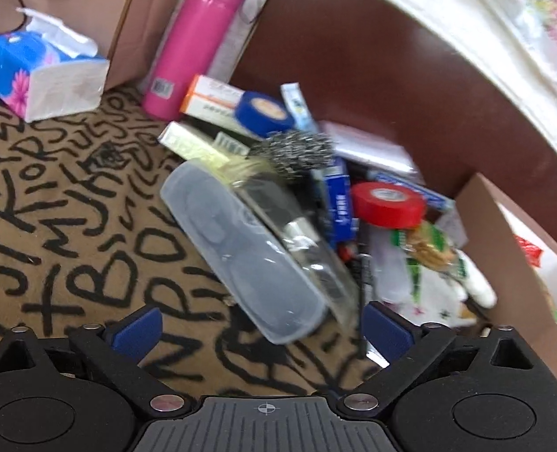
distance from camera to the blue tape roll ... 11.2 inches.
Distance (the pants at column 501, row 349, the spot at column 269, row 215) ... Not found.
